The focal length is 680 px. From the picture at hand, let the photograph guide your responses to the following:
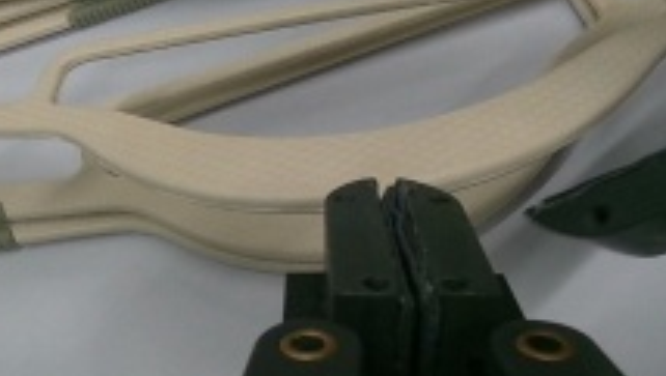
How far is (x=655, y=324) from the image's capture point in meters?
0.156

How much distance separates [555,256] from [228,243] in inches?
3.19

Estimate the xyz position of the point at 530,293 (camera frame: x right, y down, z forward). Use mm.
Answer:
(47, 25, 162)

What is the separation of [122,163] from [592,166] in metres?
0.118

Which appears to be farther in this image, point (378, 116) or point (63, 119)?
point (378, 116)

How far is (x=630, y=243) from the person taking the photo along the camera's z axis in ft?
0.351

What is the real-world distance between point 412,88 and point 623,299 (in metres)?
0.079

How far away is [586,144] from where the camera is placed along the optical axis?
0.589 feet

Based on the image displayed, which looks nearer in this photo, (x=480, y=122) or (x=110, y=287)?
(x=480, y=122)

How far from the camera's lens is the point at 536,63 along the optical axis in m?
0.192

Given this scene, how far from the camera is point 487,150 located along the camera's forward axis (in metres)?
0.117

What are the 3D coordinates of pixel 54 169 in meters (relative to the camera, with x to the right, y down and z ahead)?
(-0.082, -0.005, 0.196)

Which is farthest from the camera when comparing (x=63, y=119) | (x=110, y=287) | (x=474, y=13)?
(x=474, y=13)

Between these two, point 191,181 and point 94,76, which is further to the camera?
point 94,76

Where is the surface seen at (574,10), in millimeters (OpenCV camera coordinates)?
(70, -52, 199)

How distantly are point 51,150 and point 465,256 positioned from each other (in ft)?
0.506

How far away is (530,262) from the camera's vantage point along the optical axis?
0.166 metres

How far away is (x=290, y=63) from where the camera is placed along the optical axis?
19.9cm

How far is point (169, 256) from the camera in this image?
0.178m

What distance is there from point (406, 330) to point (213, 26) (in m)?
0.155

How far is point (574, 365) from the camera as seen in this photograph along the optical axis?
0.068 meters

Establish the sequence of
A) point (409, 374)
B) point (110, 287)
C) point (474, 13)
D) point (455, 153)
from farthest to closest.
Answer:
point (474, 13) → point (110, 287) → point (455, 153) → point (409, 374)

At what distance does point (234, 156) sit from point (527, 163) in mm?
51
